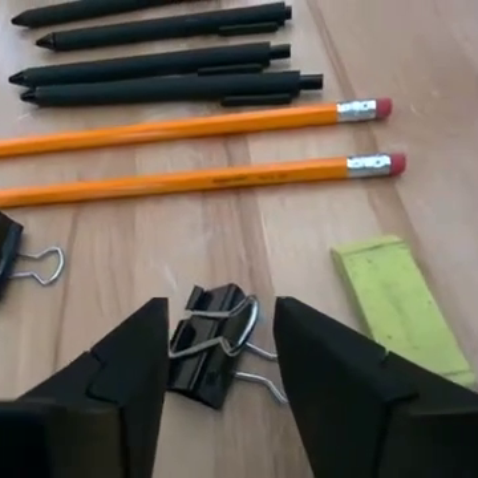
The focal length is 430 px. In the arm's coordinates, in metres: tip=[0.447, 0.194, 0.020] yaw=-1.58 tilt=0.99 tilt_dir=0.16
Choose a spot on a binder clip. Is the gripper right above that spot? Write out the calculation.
Binder clip: pixel (209, 348)
Going straight down, the gripper lands at: (229, 338)
Offset right in the picture: about -0.006 m
Offset up in the picture: about -0.003 m
Picture right, in the arm's axes = (cos(yaw), sin(yaw)) = (cos(-1.58), sin(-1.58)) = (-0.009, -1.000)
Picture up, in the arm's axes = (-sin(yaw), cos(yaw)) = (1.000, -0.009)
Move = offset right * picture right + offset up * picture up = -0.006 * (-0.009, -1.000) + (-0.003) * (1.000, -0.009) = (-0.003, 0.006) m
New position = tip + move = (0.447, 0.194) + (-0.003, 0.006) = (0.444, 0.200) m
Length of the move = sqrt((-0.003)^2 + 0.006^2) = 0.007 m
Lined up (within 0.02 m)? 0.007 < 0.02, so yes
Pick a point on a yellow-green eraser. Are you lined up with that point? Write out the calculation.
Yellow-green eraser: pixel (400, 304)
Going straight down, the gripper lands at: (229, 338)
Offset right in the picture: about 0.048 m
Offset up in the picture: about 0.007 m
Picture right, in the arm's axes = (cos(yaw), sin(yaw)) = (cos(-1.58), sin(-1.58)) = (-0.009, -1.000)
Picture up, in the arm's axes = (-sin(yaw), cos(yaw)) = (1.000, -0.009)
Move = offset right * picture right + offset up * picture up = 0.048 * (-0.009, -1.000) + 0.007 * (1.000, -0.009) = (0.007, -0.048) m
New position = tip + move = (0.447, 0.194) + (0.007, -0.048) = (0.454, 0.146) m
Length of the move = sqrt(0.007^2 + (-0.048)^2) = 0.049 m
Lined up (within 0.02 m)? 0.049 >= 0.02, so no
